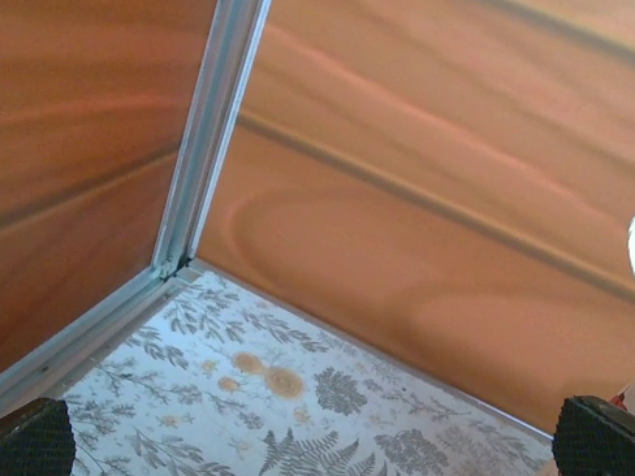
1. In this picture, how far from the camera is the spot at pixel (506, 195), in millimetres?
The depth of the spot at pixel (506, 195) is 534 mm.
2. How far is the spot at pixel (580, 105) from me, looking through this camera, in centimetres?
The distance between the lens and the spot at pixel (580, 105) is 48.9 cm.
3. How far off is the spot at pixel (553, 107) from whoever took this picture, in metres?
The spot at pixel (553, 107) appears at a camera distance of 0.495 m.
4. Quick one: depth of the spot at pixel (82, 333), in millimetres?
The spot at pixel (82, 333) appears at a camera distance of 484 mm.
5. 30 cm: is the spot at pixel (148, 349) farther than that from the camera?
yes
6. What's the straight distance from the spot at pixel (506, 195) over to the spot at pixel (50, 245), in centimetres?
From the spot at pixel (506, 195) to the spot at pixel (50, 245) it is 43.9 cm.
